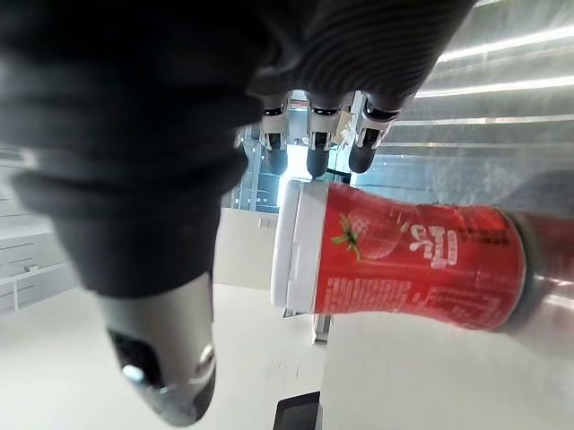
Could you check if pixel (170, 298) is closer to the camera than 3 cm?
no
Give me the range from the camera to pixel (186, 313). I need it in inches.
2.6 in or so.
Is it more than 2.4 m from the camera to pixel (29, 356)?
no
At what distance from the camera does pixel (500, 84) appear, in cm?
Pixel (500, 84) sits about 16.4 cm away.
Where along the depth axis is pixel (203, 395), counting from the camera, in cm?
The depth is 7.9 cm.
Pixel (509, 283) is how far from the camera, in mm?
Roughly 127 mm from the viewpoint.
